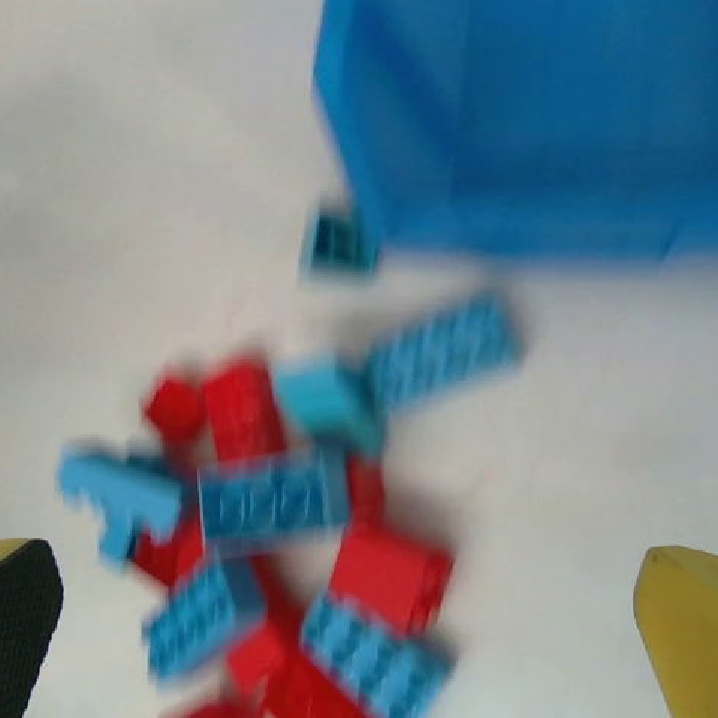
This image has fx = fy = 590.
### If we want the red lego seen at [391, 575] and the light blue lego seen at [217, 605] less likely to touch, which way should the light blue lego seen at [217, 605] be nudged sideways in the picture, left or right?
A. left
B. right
A.

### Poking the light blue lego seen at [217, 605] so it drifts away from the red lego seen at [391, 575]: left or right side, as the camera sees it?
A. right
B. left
A.

